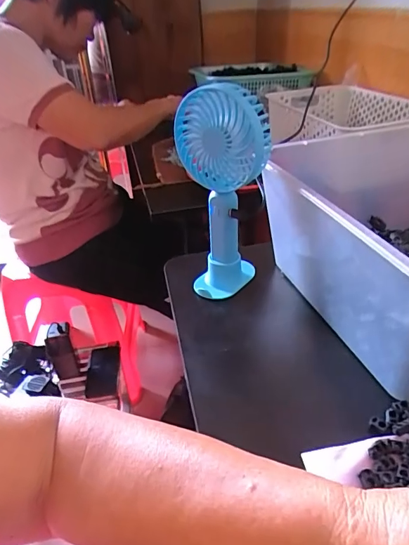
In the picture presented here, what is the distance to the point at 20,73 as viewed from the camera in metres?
0.735

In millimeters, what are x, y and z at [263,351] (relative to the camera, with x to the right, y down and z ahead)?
(59, 79, 414)

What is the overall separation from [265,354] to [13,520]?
0.806ft

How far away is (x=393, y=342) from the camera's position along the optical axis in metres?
0.322

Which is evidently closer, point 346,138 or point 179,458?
point 179,458

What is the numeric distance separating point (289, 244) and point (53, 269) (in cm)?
70.8

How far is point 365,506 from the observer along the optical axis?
20.3 cm

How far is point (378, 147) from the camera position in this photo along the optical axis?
56.4 centimetres

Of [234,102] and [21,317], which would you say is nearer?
[234,102]

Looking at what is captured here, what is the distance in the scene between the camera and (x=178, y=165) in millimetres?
848

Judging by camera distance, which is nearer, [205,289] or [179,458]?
[179,458]

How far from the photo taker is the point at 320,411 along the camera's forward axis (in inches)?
13.68

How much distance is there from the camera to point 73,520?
10.56 inches

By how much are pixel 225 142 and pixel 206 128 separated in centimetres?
2.4

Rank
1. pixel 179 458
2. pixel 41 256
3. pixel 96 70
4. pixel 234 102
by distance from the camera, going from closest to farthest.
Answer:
pixel 179 458 → pixel 234 102 → pixel 41 256 → pixel 96 70

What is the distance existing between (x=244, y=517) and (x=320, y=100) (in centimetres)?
86.2

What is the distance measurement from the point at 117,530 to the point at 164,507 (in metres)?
0.038

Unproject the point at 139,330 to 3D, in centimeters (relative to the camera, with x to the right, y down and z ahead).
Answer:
(-24.2, 21.6, 154.9)

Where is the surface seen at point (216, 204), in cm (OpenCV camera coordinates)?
(1.3, -7.3, 44.1)

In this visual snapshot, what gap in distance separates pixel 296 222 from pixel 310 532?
33.6cm

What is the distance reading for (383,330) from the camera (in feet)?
1.085

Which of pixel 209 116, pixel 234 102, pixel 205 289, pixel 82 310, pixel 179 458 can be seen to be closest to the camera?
pixel 179 458

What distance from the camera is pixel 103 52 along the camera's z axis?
4.147ft
